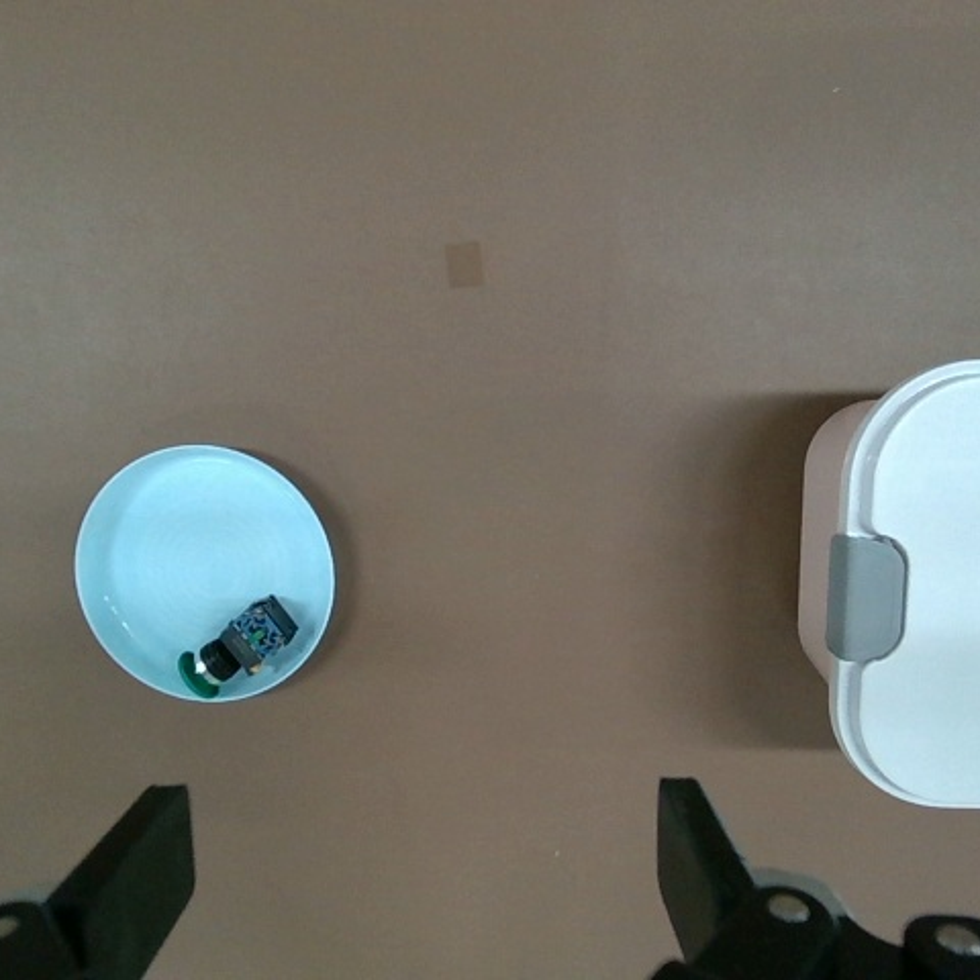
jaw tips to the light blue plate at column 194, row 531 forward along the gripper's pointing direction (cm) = 40
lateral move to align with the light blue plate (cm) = left by 19
